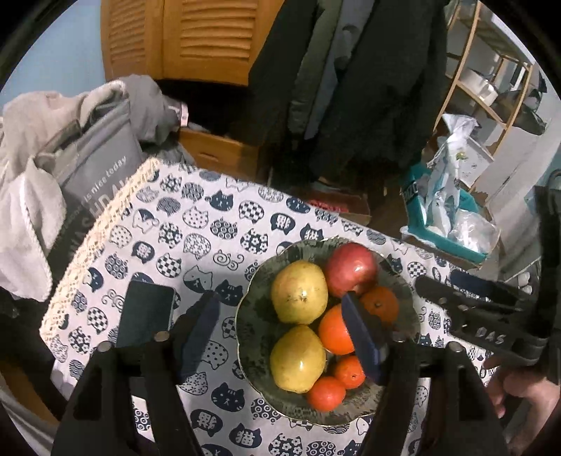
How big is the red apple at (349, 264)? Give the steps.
Actual span: about 6.2 cm
Edges: (344, 243), (356, 292)
Span in the image = sqrt((356 - 344)^2 + (292 - 243)^2) = 50 px
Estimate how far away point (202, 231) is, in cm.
31.1
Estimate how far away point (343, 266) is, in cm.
24.1
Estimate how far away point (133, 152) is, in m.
0.342
